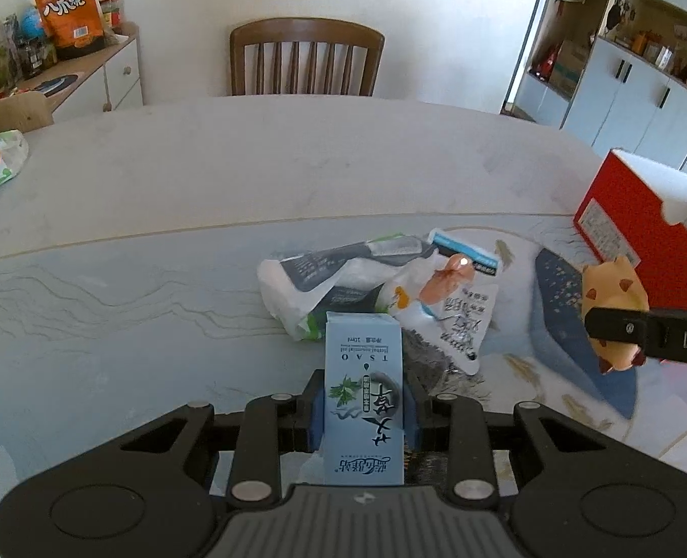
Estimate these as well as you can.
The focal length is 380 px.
<question>Depth order question: does the wooden chair at (307, 58) come after the tall pale-blue carton at (363, 397) going away from the camera?</question>
<answer>yes</answer>
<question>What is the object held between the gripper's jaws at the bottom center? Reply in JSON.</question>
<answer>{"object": "small pale-blue box"}</answer>
<question>What's the z-distance of the spot at pixel (373, 343) from the camera in cm?</question>
<answer>13.6</answer>
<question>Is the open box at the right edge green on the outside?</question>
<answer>No, it's red.</answer>
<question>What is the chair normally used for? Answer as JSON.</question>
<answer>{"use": "sitting"}</answer>
